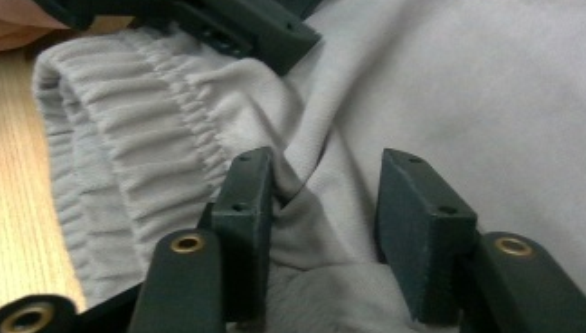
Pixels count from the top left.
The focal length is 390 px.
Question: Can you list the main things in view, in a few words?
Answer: Fabric garment, black gripper parts, wooden surface

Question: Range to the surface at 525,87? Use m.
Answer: roughly 0.104 metres

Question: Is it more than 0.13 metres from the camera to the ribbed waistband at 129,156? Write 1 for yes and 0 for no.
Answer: 0

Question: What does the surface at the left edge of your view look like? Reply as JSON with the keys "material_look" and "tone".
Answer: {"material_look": "wood", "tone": "light"}

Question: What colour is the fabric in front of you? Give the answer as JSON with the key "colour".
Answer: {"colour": "grey"}

